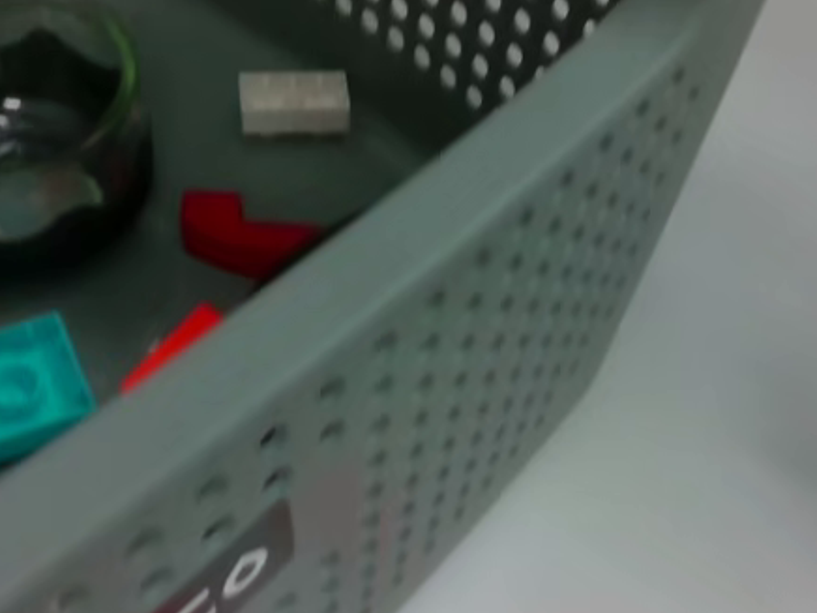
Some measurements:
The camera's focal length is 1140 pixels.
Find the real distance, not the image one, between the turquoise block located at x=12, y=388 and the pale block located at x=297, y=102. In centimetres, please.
around 12.3 cm
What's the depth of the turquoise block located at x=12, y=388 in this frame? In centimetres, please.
around 27.5 cm
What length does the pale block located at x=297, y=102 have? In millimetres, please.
around 32 mm
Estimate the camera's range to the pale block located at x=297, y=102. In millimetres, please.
around 336 mm
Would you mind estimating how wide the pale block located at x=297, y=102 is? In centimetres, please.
around 1.9 cm
